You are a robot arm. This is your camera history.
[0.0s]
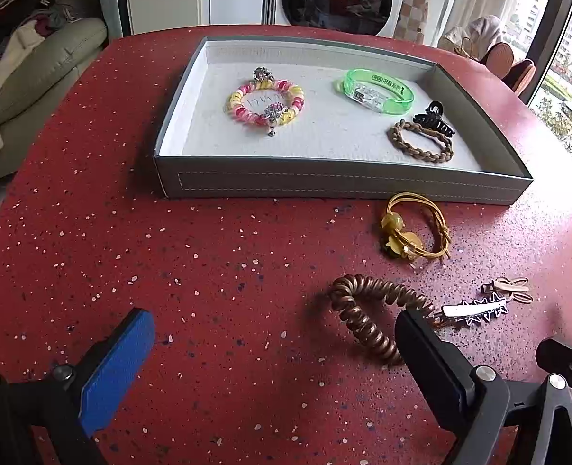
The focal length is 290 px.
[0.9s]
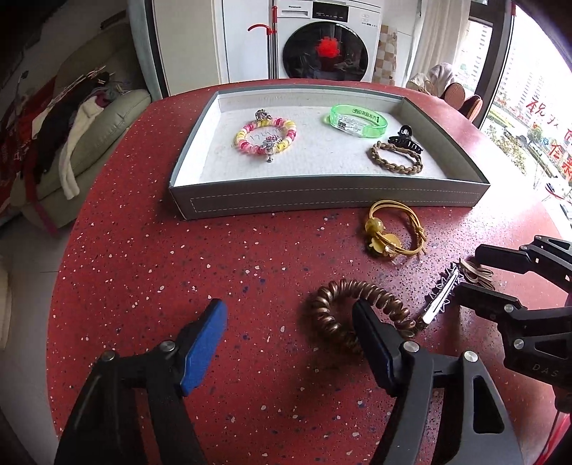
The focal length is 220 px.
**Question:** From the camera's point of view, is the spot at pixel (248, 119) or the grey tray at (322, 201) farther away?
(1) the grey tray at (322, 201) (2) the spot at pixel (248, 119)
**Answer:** 2

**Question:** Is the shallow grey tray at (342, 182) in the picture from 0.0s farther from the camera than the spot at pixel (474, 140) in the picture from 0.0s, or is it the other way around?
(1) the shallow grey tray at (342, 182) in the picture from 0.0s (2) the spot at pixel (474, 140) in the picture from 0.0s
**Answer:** 2

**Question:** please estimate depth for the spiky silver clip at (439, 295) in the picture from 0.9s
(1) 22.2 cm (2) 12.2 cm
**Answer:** 2

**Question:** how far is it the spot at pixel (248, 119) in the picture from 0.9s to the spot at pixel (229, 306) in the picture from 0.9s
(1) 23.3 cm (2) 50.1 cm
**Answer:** 1

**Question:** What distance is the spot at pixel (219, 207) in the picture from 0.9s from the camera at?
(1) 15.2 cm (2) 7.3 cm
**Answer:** 1

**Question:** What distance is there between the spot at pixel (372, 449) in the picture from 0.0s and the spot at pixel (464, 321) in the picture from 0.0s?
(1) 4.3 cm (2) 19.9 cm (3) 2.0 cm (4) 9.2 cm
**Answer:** 4

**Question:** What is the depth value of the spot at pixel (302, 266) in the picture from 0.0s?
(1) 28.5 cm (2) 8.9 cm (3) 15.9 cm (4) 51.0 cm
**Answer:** 3

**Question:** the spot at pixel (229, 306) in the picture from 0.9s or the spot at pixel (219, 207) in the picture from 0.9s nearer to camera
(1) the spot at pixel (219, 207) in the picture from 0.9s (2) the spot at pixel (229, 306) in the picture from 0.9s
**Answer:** 2

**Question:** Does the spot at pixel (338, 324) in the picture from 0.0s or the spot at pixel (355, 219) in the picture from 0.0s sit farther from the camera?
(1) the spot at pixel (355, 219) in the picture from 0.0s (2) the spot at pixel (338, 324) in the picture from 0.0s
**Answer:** 1

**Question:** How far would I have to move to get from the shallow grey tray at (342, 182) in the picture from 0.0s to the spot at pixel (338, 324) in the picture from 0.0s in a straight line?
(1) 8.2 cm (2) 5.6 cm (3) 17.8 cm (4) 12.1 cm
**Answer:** 1

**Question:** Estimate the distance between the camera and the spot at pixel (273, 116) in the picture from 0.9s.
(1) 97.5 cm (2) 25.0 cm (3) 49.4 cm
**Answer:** 2

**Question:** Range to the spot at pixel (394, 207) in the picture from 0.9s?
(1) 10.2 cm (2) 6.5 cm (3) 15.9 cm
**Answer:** 3

